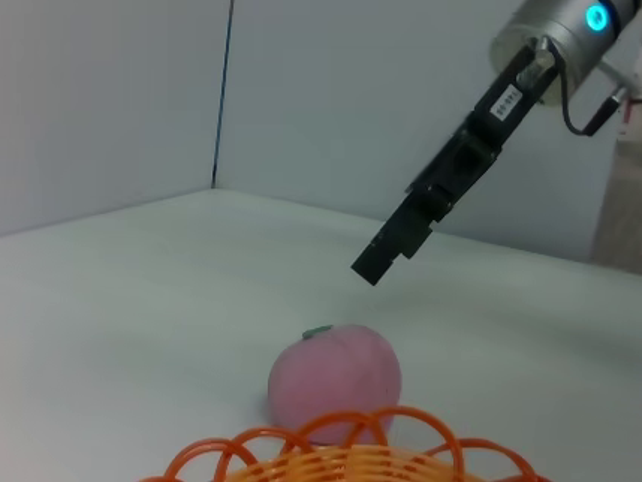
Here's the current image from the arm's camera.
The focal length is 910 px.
<question>How far does the camera sit from the spot at <581, 361> in cm? Answer in JSON.</question>
<answer>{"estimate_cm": 55.6}</answer>
<question>I'm wondering how far the peach at <334, 379> is from the spot at <566, 394>. (in cm) Answer in JSON.</question>
<answer>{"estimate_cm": 17.1}</answer>
<question>Of the spot at <566, 394> and the peach at <334, 379>, is the latter farther from the camera? Answer in JSON.</question>
<answer>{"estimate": false}</answer>
<question>Please identify which of the spot at <392, 116> and the spot at <309, 455> is nearest the camera. Answer in JSON.</question>
<answer>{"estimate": "spot at <309, 455>"}</answer>
<question>Please tell me the depth of the spot at <422, 2> as seen from the camera. (in cm) Answer in JSON.</question>
<answer>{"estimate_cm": 80.4}</answer>
